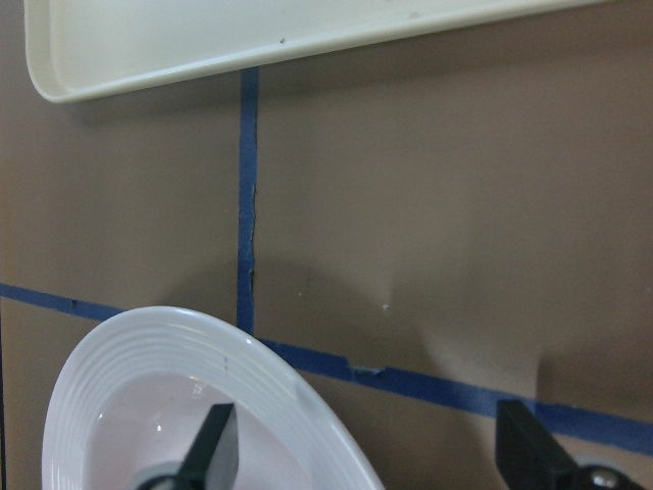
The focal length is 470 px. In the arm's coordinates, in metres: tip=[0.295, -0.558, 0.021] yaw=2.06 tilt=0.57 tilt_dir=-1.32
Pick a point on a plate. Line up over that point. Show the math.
Plate: at (139, 383)
Where the gripper would land: (394, 396)
Offset right in the picture ≈ -0.116 m
Offset up in the picture ≈ -0.003 m
Picture right, in the arm's axes = (cos(yaw), sin(yaw)) = (cos(2.06), sin(2.06)) = (-0.470, 0.883)
Picture up, in the arm's axes = (-sin(yaw), cos(yaw)) = (-0.883, -0.470)
Move = offset right × picture right + offset up × picture up = -0.116 × (-0.470, 0.883) + (-0.003) × (-0.883, -0.470) = (0.057, -0.101) m
New position = tip + move = (0.295, -0.558) + (0.057, -0.101) = (0.352, -0.659) m
Distance to move = √(0.057² + (-0.101)²) = 0.116 m
Already lined up (within 0.02 m)? 0.116 ≥ 0.02, so no
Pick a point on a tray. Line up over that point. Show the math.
Tray: at (92, 48)
Where the gripper would land: (394, 396)
Offset right in the picture ≈ -0.176 m
Offset up in the picture ≈ 0.174 m
Picture right, in the arm's axes = (cos(yaw), sin(yaw)) = (cos(2.06), sin(2.06)) = (-0.470, 0.883)
Picture up, in the arm's axes = (-sin(yaw), cos(yaw)) = (-0.883, -0.470)
Move = offset right × picture right + offset up × picture up = -0.176 × (-0.470, 0.883) + 0.174 × (-0.883, -0.470) = (-0.071, -0.237) m
New position = tip + move = (0.295, -0.558) + (-0.071, -0.237) = (0.224, -0.795) m
Distance to move = √((-0.071)² + (-0.237)²) = 0.247 m
Already lined up (within 0.02 m)? 0.247 ≥ 0.02, so no
